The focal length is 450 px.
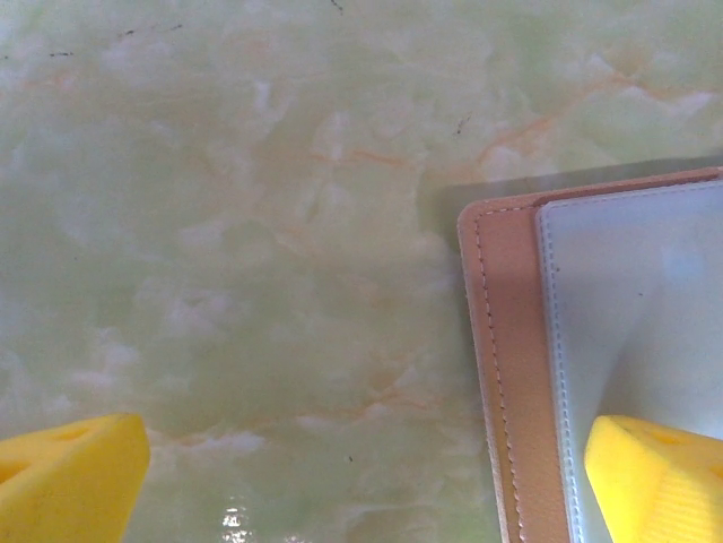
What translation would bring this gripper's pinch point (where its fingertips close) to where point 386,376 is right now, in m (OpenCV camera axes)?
(0.005, -0.006, 0.007)

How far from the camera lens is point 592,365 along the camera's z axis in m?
0.098

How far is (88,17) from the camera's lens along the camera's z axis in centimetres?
10.7

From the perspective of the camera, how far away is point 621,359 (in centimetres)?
9.8

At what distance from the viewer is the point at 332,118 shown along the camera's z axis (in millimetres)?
106

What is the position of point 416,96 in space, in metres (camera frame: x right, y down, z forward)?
(0.013, -0.042, 0.106)

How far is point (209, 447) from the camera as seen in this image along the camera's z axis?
10.2 cm

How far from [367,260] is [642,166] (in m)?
0.069

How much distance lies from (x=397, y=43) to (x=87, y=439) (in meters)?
0.106

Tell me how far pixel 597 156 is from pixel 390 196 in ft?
0.165

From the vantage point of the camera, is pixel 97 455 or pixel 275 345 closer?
pixel 97 455

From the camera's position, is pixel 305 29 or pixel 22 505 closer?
pixel 22 505

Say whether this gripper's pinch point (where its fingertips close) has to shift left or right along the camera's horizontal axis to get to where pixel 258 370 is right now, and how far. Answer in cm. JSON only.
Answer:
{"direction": "left", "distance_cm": 2.5}

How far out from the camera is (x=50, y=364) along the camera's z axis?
0.103 meters

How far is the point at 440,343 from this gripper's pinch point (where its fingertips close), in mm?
23

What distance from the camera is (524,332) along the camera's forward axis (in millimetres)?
100

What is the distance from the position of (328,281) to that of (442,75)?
2.22 inches

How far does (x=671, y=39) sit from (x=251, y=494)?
5.79 inches

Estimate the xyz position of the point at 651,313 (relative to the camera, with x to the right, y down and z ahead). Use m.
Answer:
(0.064, 0.009, 0.097)

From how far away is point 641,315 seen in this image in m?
0.097

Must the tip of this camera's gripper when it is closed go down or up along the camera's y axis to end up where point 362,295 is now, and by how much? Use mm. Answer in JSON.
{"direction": "up", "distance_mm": 24}

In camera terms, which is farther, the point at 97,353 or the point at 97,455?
the point at 97,353

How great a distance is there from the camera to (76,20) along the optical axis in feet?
0.351

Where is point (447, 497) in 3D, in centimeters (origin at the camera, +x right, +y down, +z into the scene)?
(2.0, 5.2, 10.1)

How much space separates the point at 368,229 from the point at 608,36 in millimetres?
75
